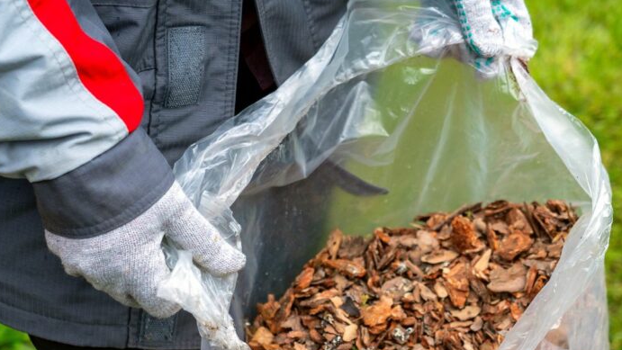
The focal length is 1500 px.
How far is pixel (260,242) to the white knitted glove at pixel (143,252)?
Approximately 26.2 cm
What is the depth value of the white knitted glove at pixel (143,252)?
Approximately 119.1 cm
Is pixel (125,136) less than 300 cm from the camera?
Yes
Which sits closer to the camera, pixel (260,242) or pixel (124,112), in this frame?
Pixel (124,112)
